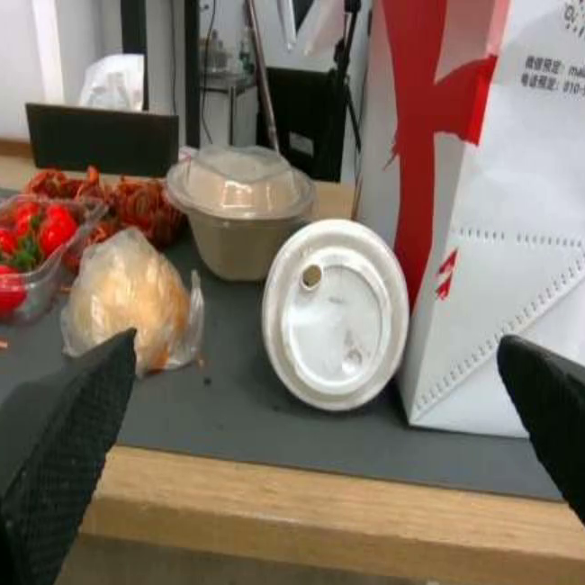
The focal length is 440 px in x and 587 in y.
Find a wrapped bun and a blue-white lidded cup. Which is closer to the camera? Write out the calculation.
Wrapped bun: at (130, 301), depth: about 30.8 cm
Blue-white lidded cup: at (336, 316), depth: about 27.0 cm
Comparison: 27.0 < 30.8
Answer: blue-white lidded cup
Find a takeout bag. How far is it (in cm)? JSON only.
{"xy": [557, 190], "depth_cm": 22.9}
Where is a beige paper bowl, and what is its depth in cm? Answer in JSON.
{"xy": [241, 211], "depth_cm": 38.2}
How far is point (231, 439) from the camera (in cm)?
25.9
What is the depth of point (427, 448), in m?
0.257
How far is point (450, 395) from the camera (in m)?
0.261
